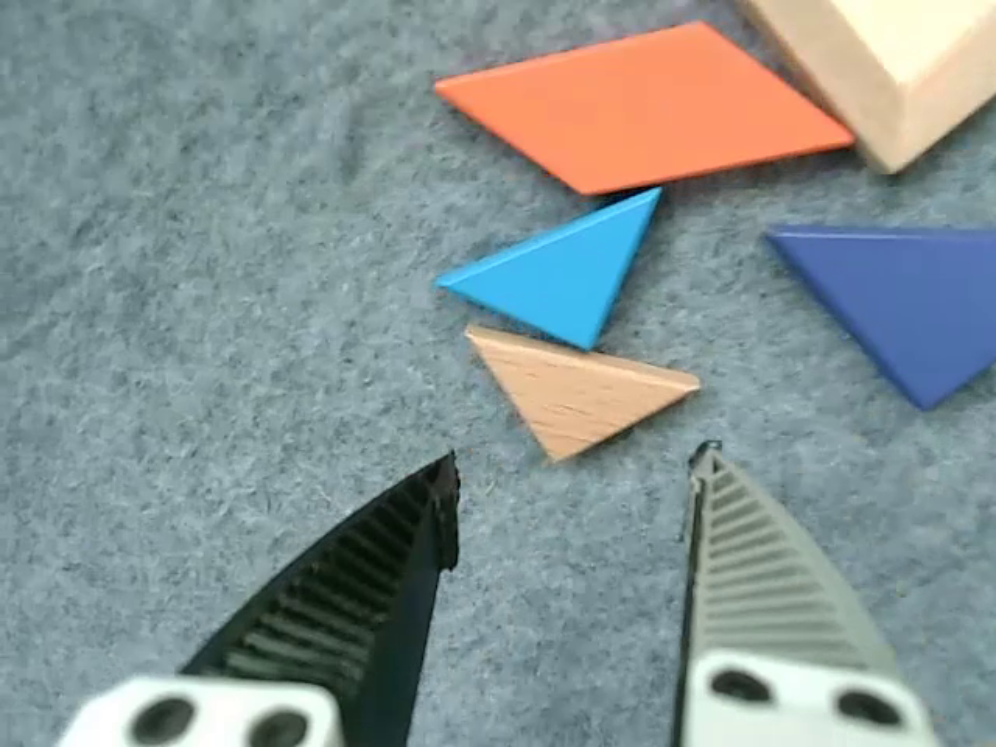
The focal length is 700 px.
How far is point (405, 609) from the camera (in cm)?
9.9
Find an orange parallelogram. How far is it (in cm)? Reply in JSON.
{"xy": [665, 105], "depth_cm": 12.4}
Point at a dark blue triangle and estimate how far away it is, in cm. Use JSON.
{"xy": [911, 291], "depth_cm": 12.9}
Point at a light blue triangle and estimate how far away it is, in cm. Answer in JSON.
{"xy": [554, 280], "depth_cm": 13.7}
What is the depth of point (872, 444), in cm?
14.8
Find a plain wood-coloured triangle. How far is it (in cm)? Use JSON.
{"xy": [576, 397], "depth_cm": 14.3}
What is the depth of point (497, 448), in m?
0.160
